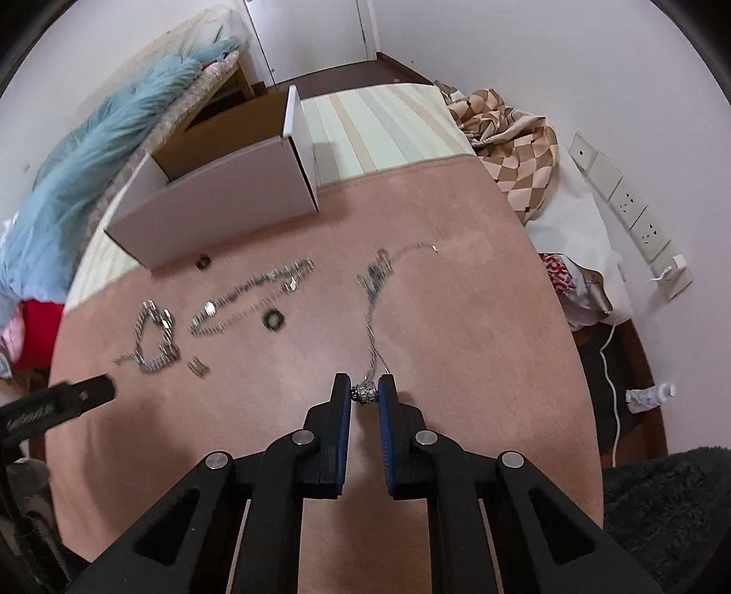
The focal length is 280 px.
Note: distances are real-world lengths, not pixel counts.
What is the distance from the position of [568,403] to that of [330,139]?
0.31m

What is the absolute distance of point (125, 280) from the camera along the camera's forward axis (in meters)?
0.22

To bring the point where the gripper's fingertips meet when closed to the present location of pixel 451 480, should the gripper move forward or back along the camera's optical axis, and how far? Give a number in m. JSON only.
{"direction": "back", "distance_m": 0.073}

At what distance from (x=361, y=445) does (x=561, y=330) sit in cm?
13.4

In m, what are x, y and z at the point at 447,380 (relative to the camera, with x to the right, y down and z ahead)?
(0.044, 0.037, 0.140)

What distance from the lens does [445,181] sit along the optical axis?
204 millimetres

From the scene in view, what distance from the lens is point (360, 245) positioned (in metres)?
0.19

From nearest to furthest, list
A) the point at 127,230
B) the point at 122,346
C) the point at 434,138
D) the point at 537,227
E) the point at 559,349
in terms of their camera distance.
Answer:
the point at 559,349
the point at 127,230
the point at 122,346
the point at 434,138
the point at 537,227

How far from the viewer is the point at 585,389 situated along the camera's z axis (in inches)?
4.83

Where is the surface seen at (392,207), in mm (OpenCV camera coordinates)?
(22, -76, 198)

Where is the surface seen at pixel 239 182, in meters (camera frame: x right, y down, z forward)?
(-0.085, -0.088, 0.165)

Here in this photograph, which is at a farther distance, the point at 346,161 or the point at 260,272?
the point at 346,161

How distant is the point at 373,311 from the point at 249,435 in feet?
0.34

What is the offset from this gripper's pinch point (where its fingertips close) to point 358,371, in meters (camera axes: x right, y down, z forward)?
(-0.004, -0.004, 0.020)

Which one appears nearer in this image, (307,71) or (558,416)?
(558,416)

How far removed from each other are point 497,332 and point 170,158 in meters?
0.35

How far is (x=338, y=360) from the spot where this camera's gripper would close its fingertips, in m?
0.03

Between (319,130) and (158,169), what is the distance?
0.19 metres

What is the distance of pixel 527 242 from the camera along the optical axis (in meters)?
0.17

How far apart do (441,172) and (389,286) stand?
0.12 metres

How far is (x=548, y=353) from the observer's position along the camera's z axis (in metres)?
0.14

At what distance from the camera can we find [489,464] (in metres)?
0.07

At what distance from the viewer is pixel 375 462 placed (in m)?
0.13

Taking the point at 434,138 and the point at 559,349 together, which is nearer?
the point at 559,349

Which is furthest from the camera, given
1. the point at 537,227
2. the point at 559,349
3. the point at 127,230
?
the point at 537,227

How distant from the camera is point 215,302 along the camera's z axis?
185mm

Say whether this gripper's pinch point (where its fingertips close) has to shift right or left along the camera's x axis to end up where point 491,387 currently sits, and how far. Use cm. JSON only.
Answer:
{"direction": "right", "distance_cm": 6.7}
